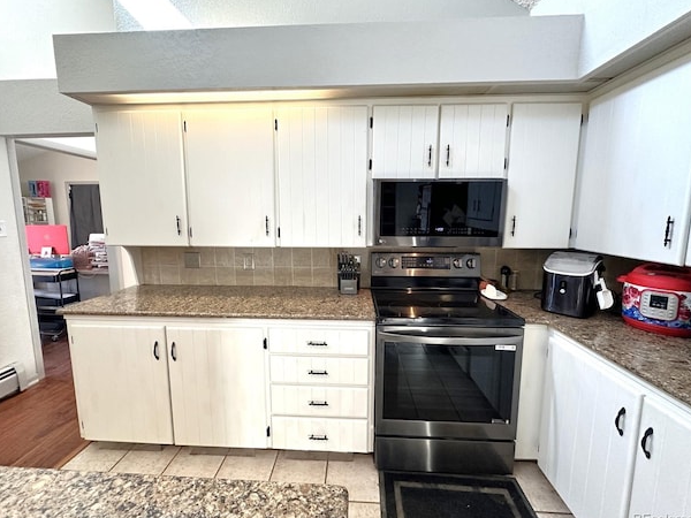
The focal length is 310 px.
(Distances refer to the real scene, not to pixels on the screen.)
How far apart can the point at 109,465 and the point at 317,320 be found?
1541 millimetres

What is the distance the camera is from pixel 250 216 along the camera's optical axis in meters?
2.01

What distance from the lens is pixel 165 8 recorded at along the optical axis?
2103 mm

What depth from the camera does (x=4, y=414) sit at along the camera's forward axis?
7.52ft

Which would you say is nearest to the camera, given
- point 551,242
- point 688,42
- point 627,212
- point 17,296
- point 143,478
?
point 143,478

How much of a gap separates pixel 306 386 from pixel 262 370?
10.9 inches

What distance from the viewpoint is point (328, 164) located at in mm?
1941

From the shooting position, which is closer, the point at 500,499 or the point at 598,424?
the point at 598,424

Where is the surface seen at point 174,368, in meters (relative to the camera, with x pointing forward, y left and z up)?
(1.82, 1.01, -0.64)

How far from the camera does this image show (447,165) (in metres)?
1.92

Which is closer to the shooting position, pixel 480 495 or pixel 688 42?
pixel 688 42

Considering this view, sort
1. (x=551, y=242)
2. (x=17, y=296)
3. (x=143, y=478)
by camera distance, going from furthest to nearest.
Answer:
(x=17, y=296)
(x=551, y=242)
(x=143, y=478)

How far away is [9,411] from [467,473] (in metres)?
3.29

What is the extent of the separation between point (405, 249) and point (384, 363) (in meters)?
0.82

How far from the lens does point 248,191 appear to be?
1.99 metres

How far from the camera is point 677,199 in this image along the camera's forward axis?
4.27 ft

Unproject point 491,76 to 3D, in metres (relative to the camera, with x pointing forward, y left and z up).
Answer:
(1.65, -0.77, 0.97)

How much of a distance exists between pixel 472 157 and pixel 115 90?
6.93 ft

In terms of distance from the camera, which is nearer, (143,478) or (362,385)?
(143,478)

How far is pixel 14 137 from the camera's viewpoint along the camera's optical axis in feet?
7.82

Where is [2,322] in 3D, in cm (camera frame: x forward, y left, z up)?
(243, 274, -51)

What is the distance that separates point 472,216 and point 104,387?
2.46 meters

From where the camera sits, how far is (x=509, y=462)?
1792 millimetres
